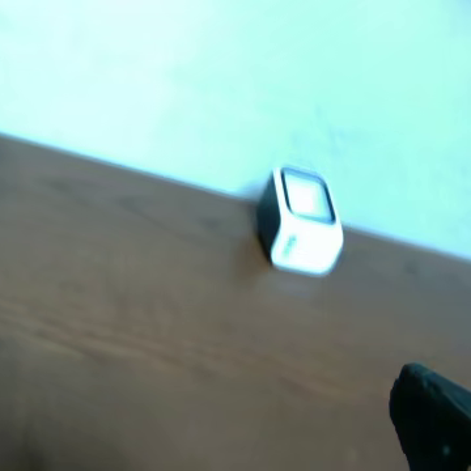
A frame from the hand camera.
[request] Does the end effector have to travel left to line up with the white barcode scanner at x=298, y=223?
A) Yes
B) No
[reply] B
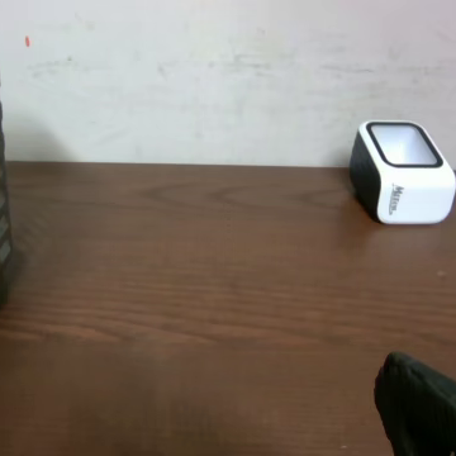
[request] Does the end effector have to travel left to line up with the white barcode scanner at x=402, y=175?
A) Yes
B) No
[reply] B
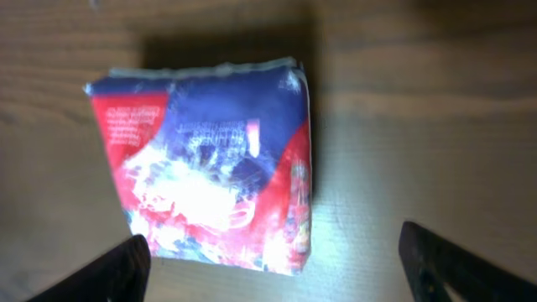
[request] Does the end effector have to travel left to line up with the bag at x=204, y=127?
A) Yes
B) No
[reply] A
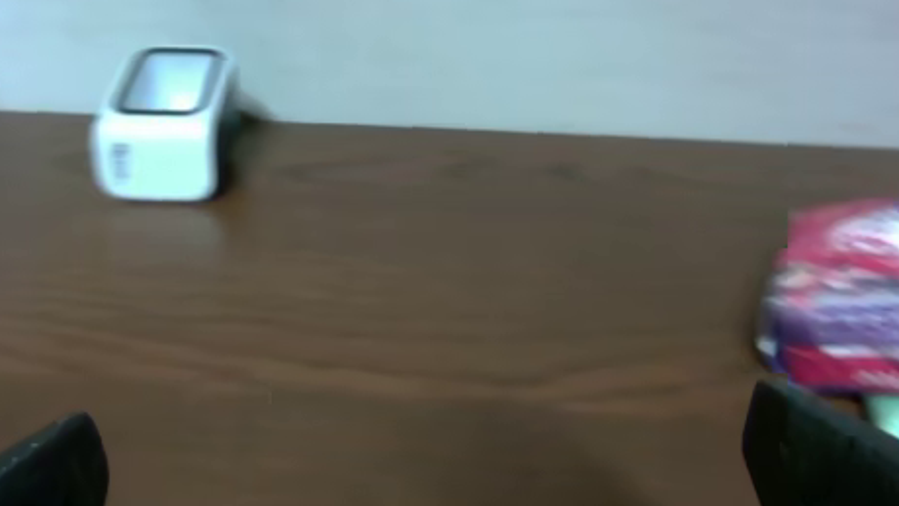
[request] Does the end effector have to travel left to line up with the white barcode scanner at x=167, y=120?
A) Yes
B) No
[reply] A
